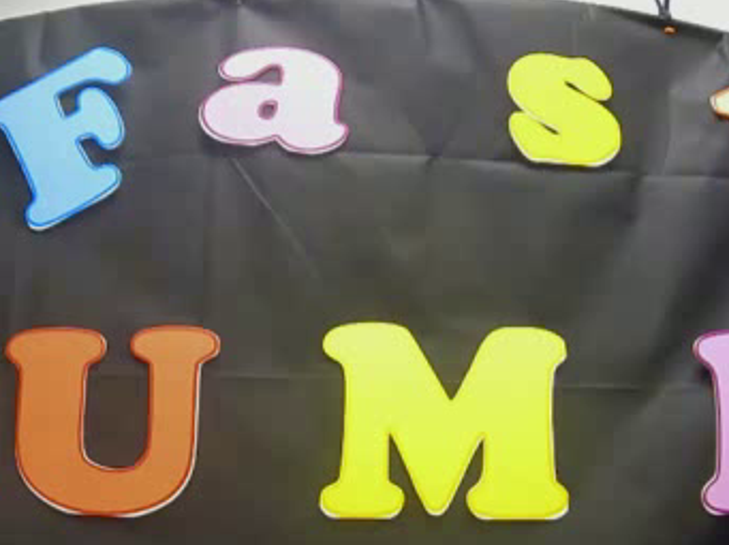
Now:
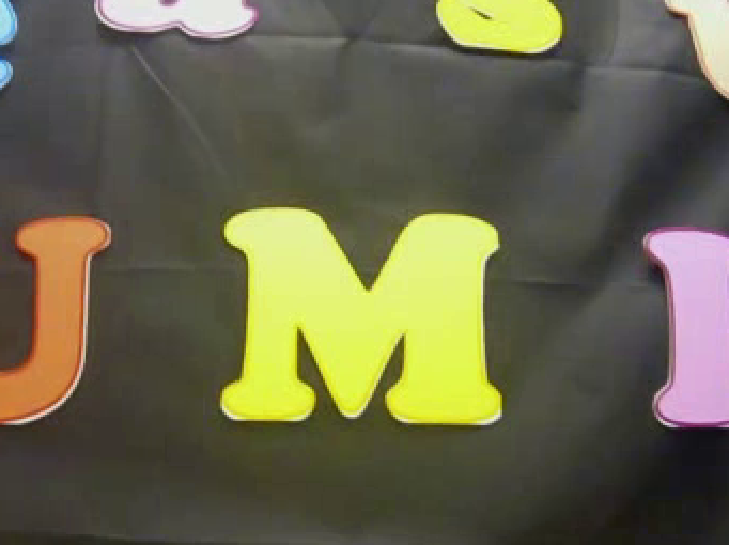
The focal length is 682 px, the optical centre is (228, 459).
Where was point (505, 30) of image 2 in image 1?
[570, 144]
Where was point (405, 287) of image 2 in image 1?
[483, 396]
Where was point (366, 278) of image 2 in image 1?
[449, 388]
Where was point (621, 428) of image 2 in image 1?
[673, 517]
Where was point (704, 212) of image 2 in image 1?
out of view
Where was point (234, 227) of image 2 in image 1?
[331, 340]
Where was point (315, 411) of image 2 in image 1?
[404, 509]
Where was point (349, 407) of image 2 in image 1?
[434, 505]
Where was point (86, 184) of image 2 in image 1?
[194, 293]
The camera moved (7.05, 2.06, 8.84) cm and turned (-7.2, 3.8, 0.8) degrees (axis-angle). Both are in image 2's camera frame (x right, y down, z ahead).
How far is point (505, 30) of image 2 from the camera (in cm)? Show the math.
Same point in image 1: (570, 144)
Lens distortion: too large to triangulate
Depth ≈ 69.9 cm
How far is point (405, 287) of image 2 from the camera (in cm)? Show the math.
Same point in image 1: (483, 396)
Lens distortion: too large to triangulate
Depth ≈ 76.3 cm
